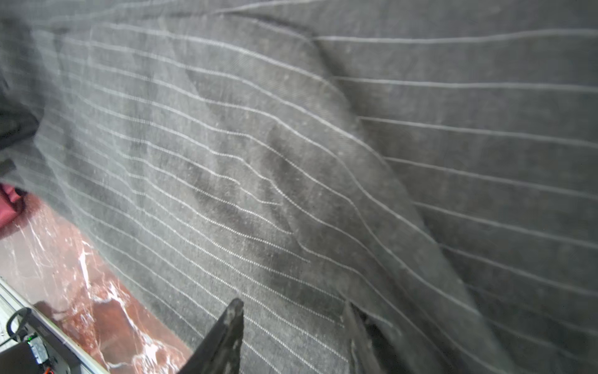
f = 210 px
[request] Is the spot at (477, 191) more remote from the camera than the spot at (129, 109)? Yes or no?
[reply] no
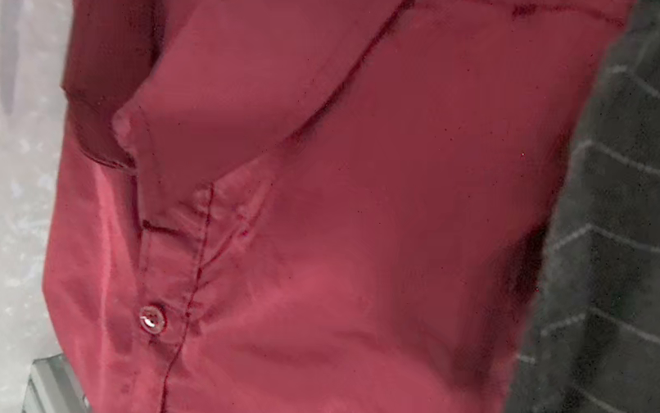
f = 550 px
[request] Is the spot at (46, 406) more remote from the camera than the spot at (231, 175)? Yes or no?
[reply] yes
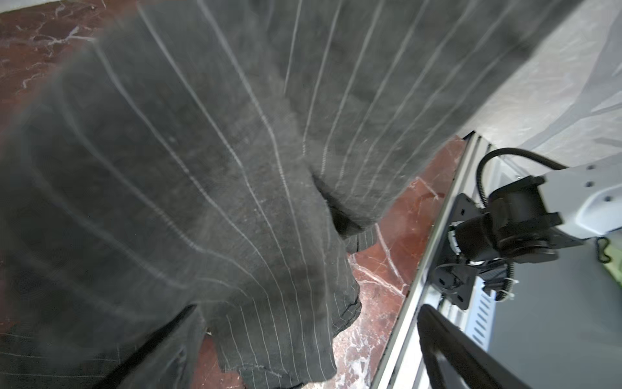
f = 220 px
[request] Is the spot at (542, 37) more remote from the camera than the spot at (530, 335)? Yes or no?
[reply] no
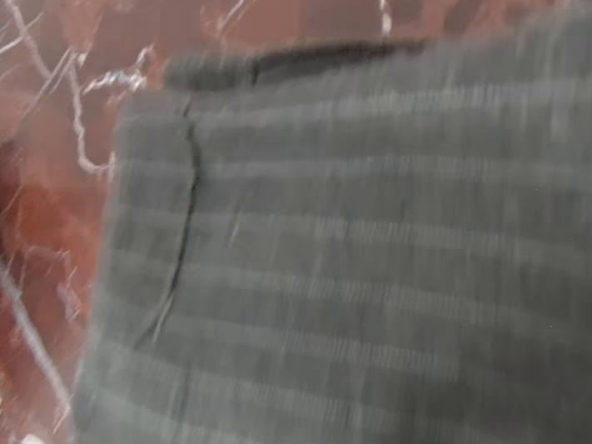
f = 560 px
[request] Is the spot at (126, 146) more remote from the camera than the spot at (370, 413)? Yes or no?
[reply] yes
